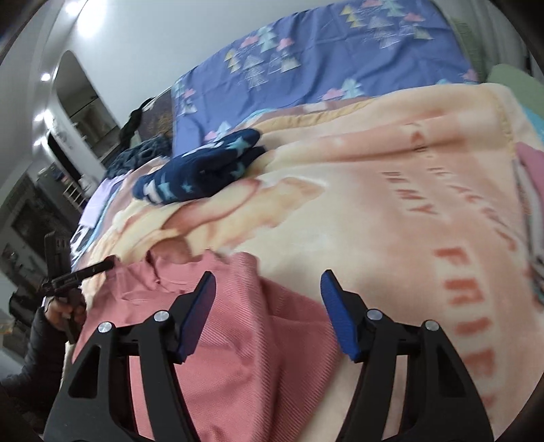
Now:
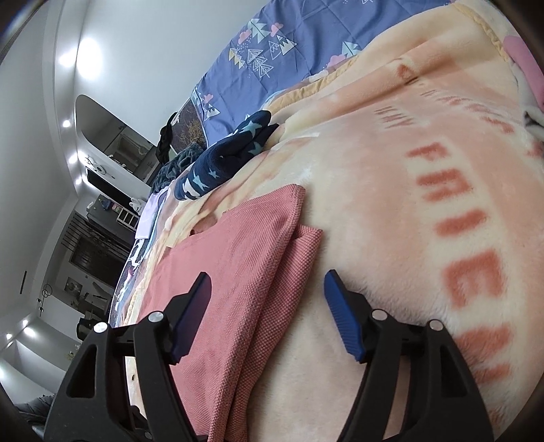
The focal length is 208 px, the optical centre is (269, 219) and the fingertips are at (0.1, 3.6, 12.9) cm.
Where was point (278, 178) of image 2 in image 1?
[285, 231]
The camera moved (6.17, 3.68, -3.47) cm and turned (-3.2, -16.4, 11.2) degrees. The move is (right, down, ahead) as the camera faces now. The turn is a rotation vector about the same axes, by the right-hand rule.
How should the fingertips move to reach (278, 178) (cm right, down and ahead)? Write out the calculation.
In image 1: (285, 231)
Lens distortion: small
Corrected for the turn = (285, 231) rotated by (3.2, 16.4, -11.2) degrees = (349, 210)
Shift in x = 349 - 278 = 71 px
Pixels from centre = 349 - 269 = 80 px
Depth = (focal length * move right - pixels from centre * move ahead) / shift = (208 * 6.17 - 80 * (-3.47)) / 71 = (1283.36 - (-277.6)) / 71 = 1560.96 / 71 = 22.0 cm
Right of the camera = (x - centre x) * depth / focal length = (278 - 269) * 22.0 / 208 = 1.0 cm
Down from the camera = (y - centre y) * depth / focal length = (178 - 219) * 22.0 / 208 = -4.3 cm
Offset = (right, down, depth) - fingertips = (1.0, -4.3, 22.0) - (0.1, 3.6, 12.9) = (0.9, -7.9, 9.1) cm
If I closed now, would that point be between the fingertips? no
